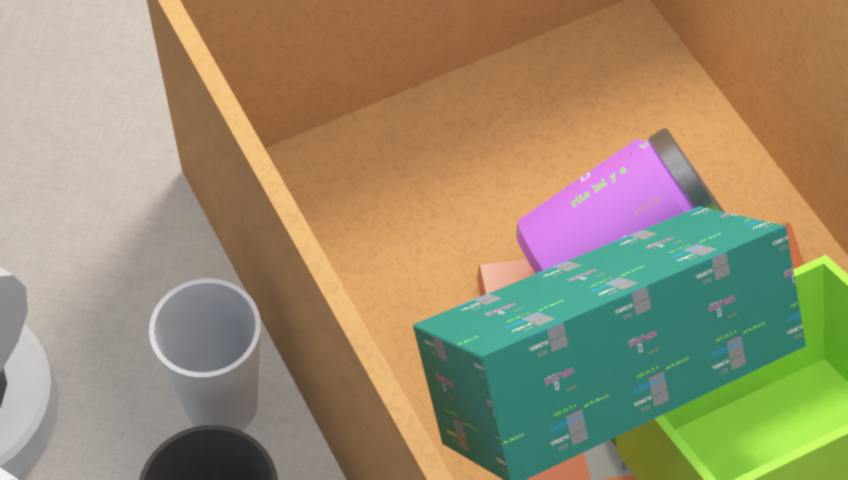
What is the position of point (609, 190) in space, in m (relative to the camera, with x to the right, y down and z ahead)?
(0.115, -0.031, 0.919)

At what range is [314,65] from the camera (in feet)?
3.372

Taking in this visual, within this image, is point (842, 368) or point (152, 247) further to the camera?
point (152, 247)

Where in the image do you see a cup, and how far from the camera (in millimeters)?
(209, 343), 951 millimeters

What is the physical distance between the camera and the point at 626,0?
1160 mm

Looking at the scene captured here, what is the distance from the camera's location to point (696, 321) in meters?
0.769

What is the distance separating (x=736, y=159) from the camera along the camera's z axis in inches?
42.75

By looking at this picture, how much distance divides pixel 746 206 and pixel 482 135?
198 millimetres

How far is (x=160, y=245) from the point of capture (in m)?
1.039

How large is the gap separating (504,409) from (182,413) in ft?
1.058

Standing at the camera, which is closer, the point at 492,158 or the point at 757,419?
the point at 757,419

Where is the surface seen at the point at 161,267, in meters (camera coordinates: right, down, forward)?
(-0.183, 0.019, 1.030)

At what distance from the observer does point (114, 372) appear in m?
0.988

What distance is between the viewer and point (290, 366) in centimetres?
97.6

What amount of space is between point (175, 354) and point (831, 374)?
410 mm

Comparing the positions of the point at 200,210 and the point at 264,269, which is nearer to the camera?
the point at 264,269

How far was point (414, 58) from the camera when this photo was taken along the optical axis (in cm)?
108.1

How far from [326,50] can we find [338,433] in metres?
0.274
